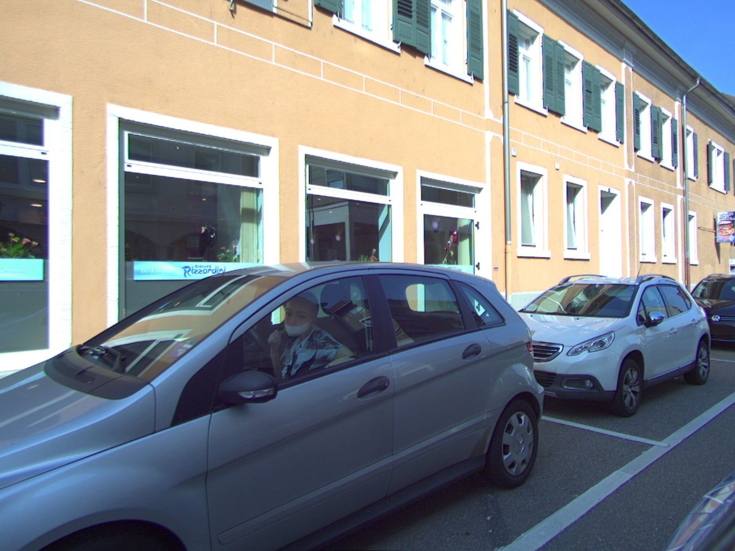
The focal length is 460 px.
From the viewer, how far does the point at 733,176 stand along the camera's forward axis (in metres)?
21.8

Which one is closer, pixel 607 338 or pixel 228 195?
pixel 607 338

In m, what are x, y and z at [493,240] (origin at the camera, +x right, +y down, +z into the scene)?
(2.51, -0.67, 9.21)

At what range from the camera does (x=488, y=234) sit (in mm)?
9158

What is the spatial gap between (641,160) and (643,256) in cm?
288

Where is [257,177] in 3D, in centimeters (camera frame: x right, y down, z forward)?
(-146, -125, 598)

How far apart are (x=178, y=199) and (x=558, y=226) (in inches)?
352

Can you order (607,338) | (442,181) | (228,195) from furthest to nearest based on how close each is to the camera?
(442,181), (228,195), (607,338)

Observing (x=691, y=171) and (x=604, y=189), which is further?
(x=691, y=171)

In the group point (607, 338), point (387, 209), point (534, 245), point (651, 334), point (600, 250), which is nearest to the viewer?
point (607, 338)

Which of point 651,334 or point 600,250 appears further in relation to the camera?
point 600,250

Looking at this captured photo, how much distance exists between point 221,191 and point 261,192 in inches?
50.9

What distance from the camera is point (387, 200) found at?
295 inches

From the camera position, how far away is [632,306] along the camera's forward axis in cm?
558

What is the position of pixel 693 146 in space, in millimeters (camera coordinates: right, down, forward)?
(12740, -4868, 18279)

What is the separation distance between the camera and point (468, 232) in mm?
9345

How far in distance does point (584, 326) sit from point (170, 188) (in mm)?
7968

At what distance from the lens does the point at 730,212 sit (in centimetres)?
1962

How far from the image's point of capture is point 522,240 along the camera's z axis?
32.7 feet

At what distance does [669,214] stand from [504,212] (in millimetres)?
10741

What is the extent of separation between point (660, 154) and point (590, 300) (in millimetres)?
10739

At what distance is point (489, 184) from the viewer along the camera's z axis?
9152mm

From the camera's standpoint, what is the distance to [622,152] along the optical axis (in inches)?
534
